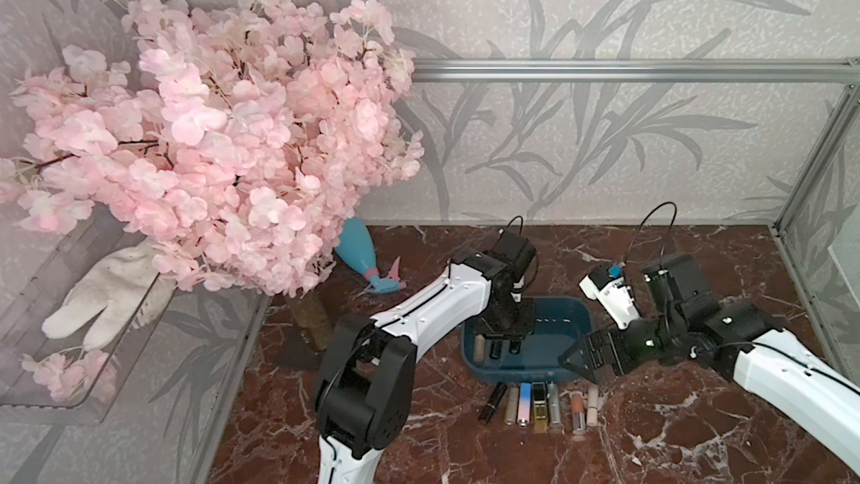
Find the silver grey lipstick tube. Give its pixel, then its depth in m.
(553, 394), 0.944 m
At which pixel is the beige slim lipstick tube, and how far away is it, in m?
(511, 404), 0.937 m
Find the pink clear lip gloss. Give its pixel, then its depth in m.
(577, 399), 0.942 m
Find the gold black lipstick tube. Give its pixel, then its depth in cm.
(539, 389), 95.1 cm
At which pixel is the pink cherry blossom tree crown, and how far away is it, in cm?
(245, 177), 64.9 cm
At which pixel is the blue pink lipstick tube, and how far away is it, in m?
(524, 390), 0.948 m
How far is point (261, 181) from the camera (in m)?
0.64
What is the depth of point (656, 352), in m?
0.67
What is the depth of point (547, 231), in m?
1.23
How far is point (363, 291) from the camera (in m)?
1.11
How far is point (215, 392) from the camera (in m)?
1.01
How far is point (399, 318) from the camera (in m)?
0.59
